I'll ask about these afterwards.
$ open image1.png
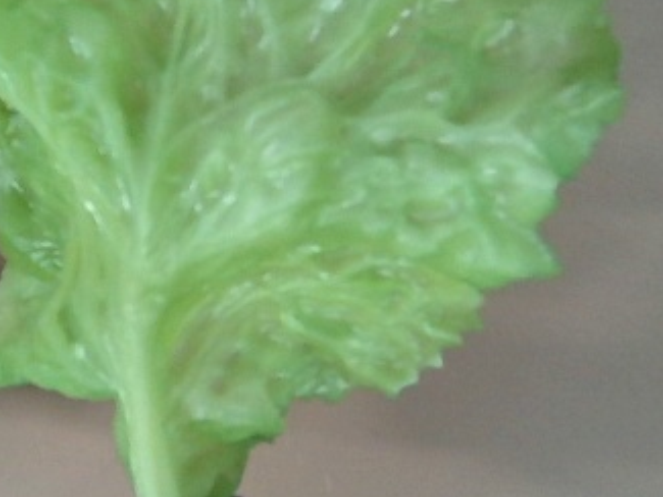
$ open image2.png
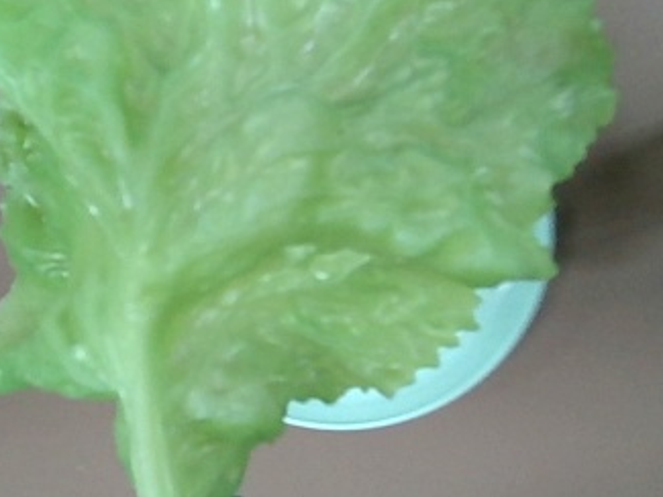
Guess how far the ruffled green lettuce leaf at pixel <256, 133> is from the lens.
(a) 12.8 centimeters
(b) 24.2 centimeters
a
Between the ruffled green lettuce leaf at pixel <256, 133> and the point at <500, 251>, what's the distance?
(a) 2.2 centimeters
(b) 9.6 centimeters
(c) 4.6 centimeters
c
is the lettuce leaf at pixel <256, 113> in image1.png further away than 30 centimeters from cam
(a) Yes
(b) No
b
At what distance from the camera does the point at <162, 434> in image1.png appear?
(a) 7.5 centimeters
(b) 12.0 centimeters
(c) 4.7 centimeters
b
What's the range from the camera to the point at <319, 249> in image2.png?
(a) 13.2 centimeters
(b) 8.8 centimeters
a
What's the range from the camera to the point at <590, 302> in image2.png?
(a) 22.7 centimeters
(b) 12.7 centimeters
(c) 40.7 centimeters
c
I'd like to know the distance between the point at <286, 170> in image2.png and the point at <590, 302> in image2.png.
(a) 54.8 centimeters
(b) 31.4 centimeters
b
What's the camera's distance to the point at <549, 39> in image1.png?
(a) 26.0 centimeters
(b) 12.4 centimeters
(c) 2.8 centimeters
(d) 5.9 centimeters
b
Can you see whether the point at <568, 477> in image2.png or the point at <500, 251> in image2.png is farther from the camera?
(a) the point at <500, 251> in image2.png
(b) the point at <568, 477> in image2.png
b
